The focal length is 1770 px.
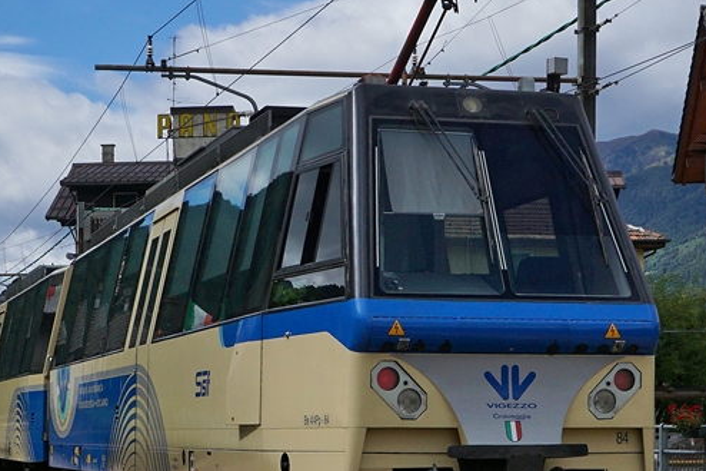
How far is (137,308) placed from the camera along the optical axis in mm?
18143

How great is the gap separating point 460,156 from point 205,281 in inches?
131

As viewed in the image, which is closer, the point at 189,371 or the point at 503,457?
the point at 503,457

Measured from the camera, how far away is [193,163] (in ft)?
54.7

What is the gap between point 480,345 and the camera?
12032mm

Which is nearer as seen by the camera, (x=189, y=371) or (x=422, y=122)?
(x=422, y=122)

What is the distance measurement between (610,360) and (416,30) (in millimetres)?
4749

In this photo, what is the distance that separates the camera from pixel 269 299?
13.2 metres

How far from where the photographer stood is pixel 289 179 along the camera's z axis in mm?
13290

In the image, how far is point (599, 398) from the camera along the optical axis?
1254cm

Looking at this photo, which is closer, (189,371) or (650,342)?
(650,342)

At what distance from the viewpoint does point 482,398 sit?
12144mm

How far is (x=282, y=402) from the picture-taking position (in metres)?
12.7

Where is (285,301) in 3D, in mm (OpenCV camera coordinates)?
(-497, 481, 12924)

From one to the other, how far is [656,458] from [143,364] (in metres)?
9.88

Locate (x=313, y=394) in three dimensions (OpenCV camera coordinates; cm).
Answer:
(-27, 110, 1222)

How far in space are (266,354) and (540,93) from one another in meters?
2.82

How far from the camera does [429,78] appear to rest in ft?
58.2

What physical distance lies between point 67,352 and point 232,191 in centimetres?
850

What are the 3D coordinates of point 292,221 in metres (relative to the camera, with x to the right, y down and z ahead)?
(-0.45, -0.11, 13.13)

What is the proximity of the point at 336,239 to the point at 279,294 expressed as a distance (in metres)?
0.94
